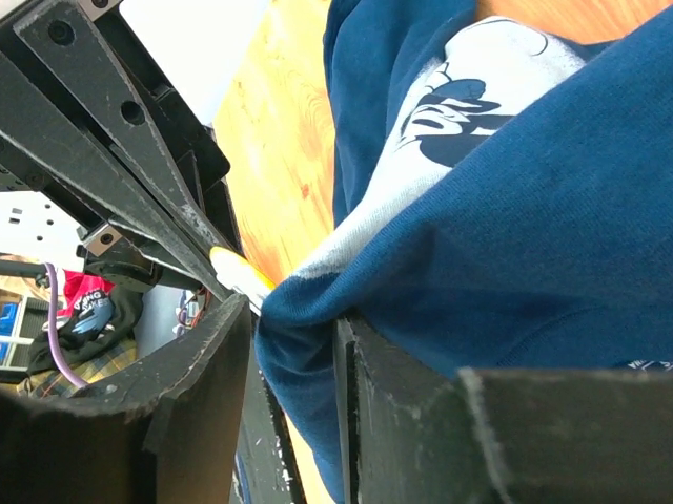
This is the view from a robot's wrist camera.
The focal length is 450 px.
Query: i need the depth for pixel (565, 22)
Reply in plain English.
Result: Around 24 centimeters.
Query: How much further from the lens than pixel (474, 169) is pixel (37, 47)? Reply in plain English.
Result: 2 centimeters more distance.
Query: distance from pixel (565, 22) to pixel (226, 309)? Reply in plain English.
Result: My estimate is 23 centimeters.
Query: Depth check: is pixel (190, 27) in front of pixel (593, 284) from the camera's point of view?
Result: no
